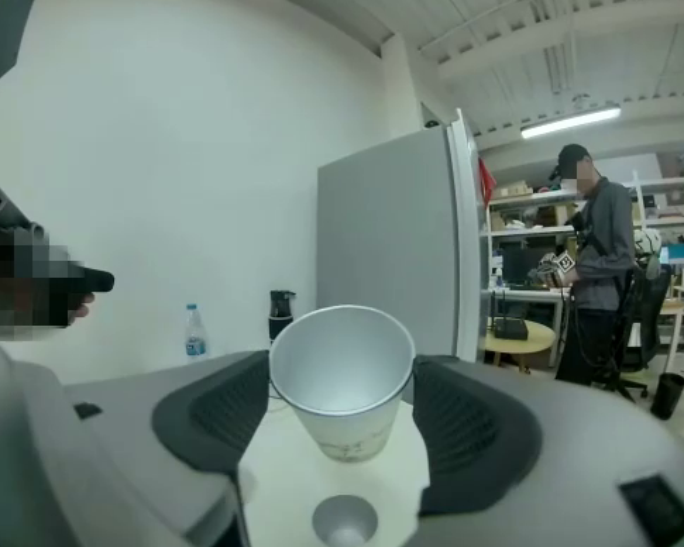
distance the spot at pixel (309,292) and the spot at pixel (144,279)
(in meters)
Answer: roughly 0.614 metres
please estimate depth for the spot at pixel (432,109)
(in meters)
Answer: Looks like 1.226 metres.
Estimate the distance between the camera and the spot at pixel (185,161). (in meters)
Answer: I'd estimate 0.569 metres.
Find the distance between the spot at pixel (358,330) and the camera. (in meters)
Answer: It's 0.116 metres away.
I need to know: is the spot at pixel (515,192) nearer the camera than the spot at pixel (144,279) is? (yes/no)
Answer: No
